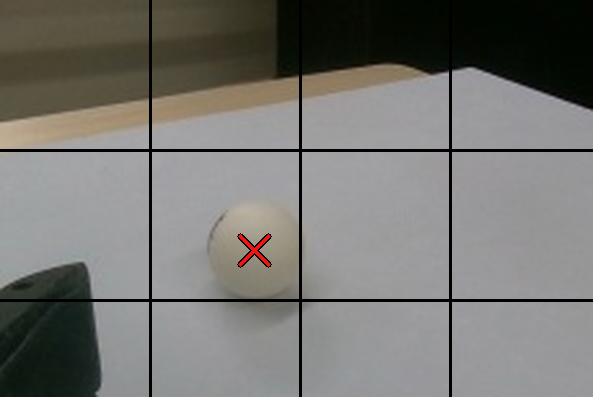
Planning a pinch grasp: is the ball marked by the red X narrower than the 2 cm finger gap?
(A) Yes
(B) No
B
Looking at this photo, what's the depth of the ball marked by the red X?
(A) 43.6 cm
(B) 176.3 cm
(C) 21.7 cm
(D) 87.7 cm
C
